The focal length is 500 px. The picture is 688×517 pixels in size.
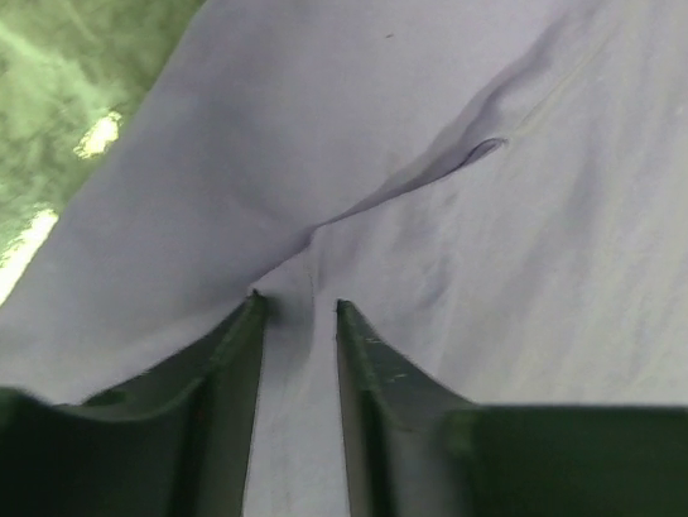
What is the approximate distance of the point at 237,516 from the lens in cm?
10.6

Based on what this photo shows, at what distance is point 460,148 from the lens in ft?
0.583

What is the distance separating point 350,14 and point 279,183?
0.186 feet

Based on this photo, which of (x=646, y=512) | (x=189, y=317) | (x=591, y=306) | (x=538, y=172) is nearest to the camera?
(x=646, y=512)

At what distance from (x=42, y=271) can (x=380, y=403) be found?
0.120m

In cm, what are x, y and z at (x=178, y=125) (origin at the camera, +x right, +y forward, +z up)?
(-4.9, 14.4, 4.0)

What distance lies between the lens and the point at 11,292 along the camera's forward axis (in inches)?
5.59

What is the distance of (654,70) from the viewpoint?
0.196 meters

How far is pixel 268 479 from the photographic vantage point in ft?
0.631

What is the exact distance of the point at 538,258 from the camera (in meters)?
0.204

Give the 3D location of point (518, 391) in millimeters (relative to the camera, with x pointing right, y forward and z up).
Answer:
(77, 223, -59)

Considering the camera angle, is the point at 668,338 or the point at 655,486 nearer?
the point at 655,486

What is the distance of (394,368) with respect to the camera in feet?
0.303

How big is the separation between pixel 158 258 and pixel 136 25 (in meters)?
0.068

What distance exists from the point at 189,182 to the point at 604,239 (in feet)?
0.559

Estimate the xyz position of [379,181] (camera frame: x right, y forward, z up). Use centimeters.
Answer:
(1.2, 17.1, 2.7)

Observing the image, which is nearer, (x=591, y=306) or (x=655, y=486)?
(x=655, y=486)

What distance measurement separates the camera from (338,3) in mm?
149

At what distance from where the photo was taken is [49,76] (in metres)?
0.129

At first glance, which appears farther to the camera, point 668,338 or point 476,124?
point 668,338

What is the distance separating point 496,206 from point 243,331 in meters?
0.119

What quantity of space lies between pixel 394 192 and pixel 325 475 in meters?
0.117

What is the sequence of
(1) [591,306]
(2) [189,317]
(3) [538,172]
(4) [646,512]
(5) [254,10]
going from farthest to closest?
(1) [591,306] → (3) [538,172] → (2) [189,317] → (5) [254,10] → (4) [646,512]
